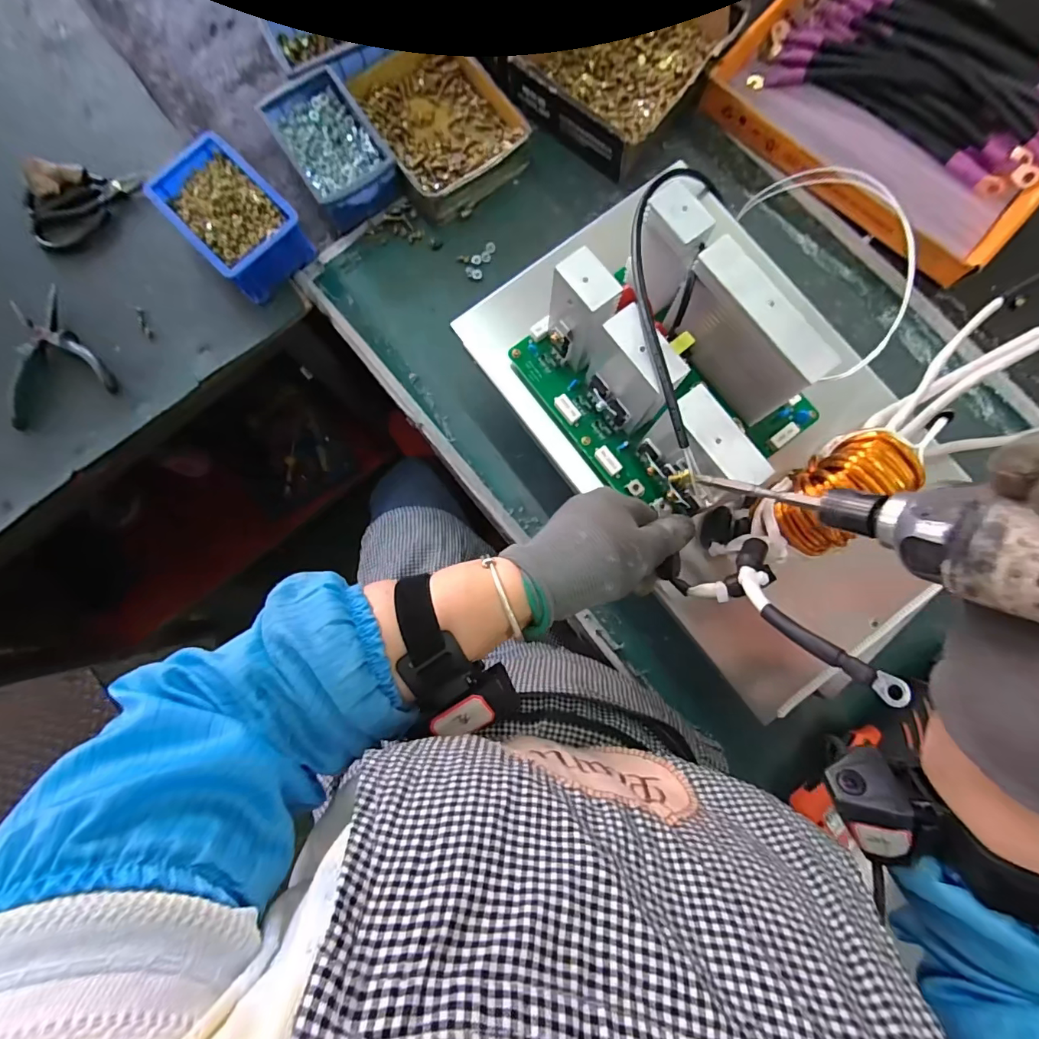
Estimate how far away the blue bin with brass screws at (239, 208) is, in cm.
51.5
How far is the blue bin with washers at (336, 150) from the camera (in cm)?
52.0
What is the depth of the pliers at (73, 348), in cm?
52.0
